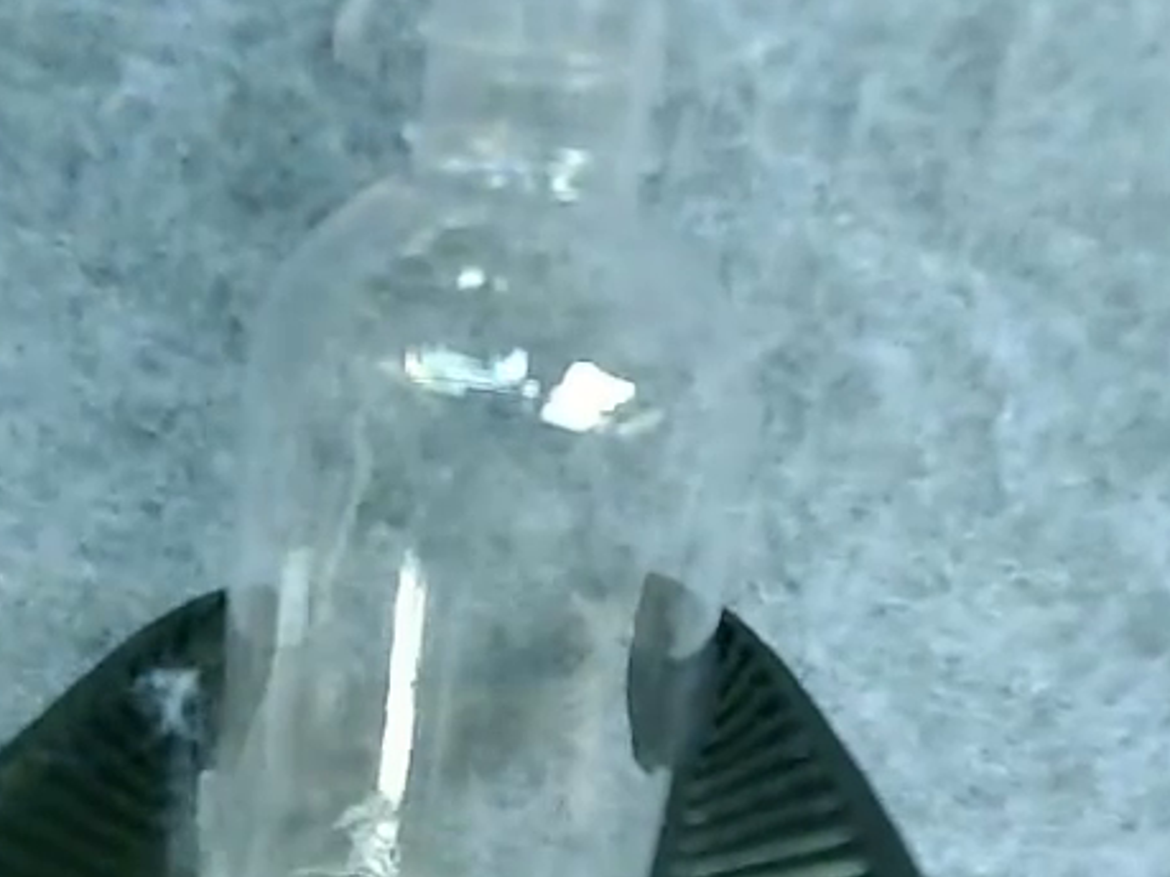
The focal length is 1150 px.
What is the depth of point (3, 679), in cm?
13.2
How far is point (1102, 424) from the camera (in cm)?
11.5
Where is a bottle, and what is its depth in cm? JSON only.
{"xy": [500, 401], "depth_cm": 10.6}
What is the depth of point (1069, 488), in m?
0.118
